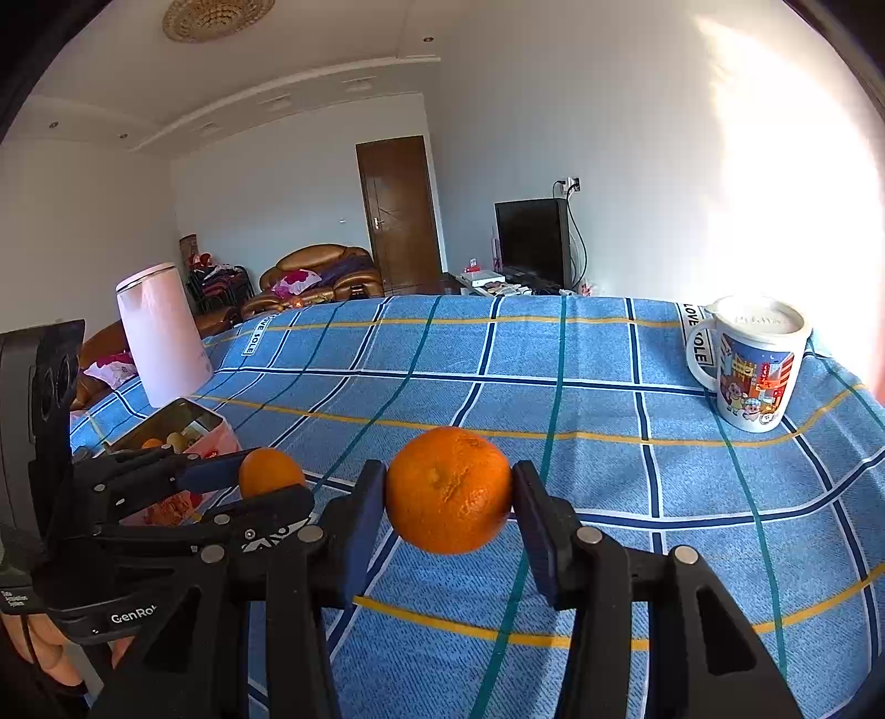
the orange near 447,490 width across	4.2 cm
the orange near 447,490 distance to camera	10.3 cm
